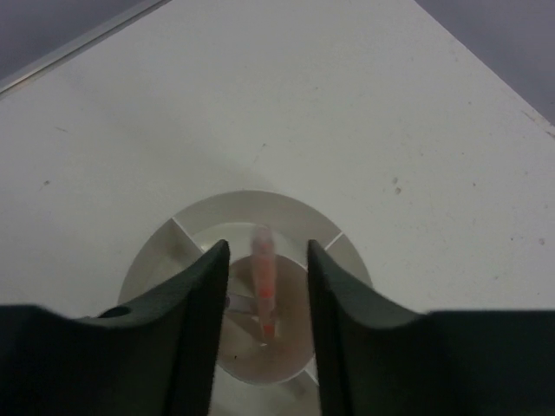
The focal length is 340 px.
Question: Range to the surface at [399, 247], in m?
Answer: 0.326 m

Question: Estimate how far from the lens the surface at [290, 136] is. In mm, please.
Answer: 334 mm

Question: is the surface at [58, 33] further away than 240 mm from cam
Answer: Yes

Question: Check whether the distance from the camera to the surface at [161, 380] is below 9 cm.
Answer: Yes

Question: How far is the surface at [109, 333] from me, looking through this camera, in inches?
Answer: 1.9 in

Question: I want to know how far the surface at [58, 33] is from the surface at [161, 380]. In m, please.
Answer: 0.379 m

